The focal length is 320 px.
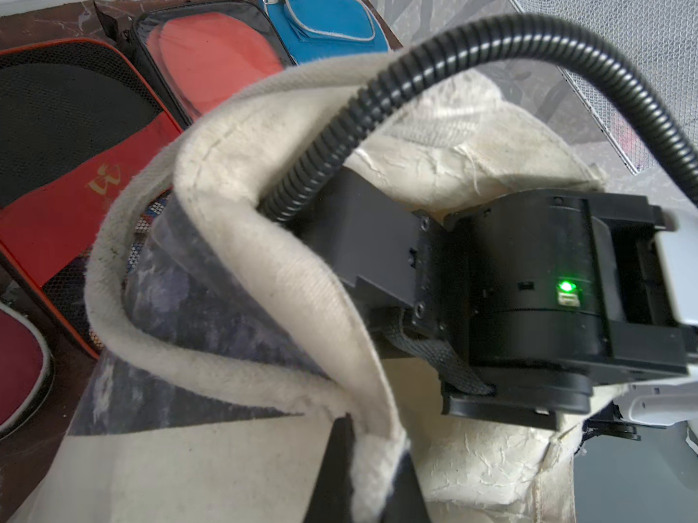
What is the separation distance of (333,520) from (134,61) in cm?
44.0

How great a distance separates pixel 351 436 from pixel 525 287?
75mm

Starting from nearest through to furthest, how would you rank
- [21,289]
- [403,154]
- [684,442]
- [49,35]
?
[403,154]
[21,289]
[49,35]
[684,442]

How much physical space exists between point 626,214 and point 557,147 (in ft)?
0.122

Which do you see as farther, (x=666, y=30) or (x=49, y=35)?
(x=666, y=30)

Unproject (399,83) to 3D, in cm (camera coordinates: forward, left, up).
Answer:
(7.6, -1.2, 4.0)

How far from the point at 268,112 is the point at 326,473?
8.6 centimetres

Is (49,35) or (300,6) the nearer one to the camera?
(49,35)

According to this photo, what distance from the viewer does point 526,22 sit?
0.234 feet

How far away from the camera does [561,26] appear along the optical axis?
0.072 meters

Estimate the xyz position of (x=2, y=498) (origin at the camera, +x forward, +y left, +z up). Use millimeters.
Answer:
(251, 246, -158)

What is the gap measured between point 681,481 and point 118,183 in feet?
3.328

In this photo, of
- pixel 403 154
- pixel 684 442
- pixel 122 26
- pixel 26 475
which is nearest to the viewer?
pixel 403 154

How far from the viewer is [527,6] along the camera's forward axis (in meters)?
0.463

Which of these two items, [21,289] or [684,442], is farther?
[684,442]

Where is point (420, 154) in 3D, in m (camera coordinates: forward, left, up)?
(0.110, -0.025, 0.035)

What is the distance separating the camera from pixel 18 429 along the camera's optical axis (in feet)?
0.862

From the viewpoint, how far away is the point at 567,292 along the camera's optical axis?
0.347 feet

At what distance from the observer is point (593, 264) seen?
0.109 meters

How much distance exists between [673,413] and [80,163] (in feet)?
1.988

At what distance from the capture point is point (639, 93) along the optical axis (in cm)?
7.7

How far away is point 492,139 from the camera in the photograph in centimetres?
10.8

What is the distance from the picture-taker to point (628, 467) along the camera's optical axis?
538 mm
